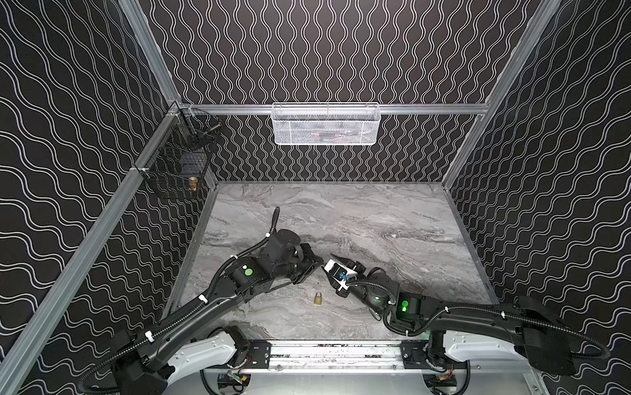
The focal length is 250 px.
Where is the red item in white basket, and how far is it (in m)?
(318, 133), 0.971 m
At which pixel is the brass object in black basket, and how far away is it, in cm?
(193, 180), 82.3 cm
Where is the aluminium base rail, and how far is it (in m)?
(304, 357), 0.768 m
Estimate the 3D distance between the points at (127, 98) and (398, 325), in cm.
94.7
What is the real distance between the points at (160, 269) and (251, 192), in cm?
49.7
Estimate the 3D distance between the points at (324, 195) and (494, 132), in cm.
72.0
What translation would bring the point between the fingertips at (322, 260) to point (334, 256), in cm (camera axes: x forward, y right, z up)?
-2.6, 3.5, 1.8
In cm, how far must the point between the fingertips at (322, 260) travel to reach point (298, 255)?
10.9
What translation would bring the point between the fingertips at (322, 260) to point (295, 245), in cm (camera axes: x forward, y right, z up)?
-18.0, -6.3, 7.2
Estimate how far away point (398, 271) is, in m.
0.933
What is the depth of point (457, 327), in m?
0.502
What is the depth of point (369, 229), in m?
1.057
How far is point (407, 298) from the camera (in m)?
0.592
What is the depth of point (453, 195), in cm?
124.2
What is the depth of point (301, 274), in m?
0.639
